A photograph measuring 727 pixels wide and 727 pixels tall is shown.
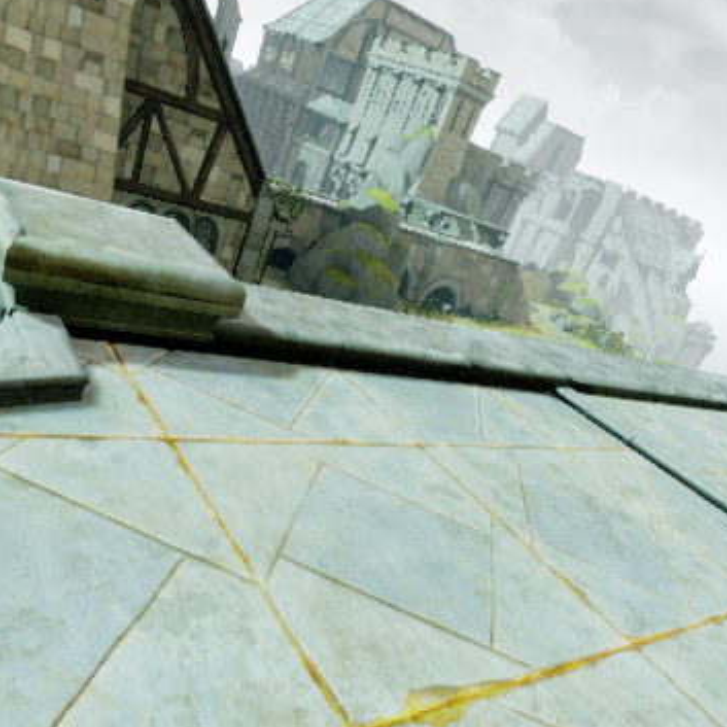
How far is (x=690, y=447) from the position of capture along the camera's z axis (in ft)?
15.5

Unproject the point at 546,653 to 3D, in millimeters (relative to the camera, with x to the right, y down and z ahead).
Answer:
(558, 893, 1955)

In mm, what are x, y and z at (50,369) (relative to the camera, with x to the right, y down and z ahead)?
(-1063, 27, 2183)

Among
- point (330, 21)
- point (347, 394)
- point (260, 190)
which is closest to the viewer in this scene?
point (347, 394)

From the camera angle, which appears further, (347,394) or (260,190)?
(260,190)

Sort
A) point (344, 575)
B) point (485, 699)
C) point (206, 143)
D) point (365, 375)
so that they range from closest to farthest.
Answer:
point (485, 699), point (344, 575), point (365, 375), point (206, 143)

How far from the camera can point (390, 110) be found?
63723 millimetres

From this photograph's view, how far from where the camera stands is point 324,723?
1395mm

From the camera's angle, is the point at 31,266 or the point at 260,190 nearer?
the point at 31,266

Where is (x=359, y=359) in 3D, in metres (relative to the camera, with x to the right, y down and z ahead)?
(-0.03, -0.01, 3.61)

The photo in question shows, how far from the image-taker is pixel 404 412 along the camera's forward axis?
11.0 ft

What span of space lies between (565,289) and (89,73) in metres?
63.8

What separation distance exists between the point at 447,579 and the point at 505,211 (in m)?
70.5

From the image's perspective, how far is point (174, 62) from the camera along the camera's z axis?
58.0ft

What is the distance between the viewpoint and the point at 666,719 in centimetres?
188

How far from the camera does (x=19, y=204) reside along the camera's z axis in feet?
8.96

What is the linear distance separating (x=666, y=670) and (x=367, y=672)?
114 centimetres

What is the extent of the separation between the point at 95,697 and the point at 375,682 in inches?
26.7

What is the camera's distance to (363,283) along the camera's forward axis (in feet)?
128

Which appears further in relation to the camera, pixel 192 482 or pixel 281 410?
pixel 281 410

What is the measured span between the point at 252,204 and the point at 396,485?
62.5 feet

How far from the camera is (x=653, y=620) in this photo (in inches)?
94.1

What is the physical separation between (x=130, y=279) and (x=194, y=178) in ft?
58.2
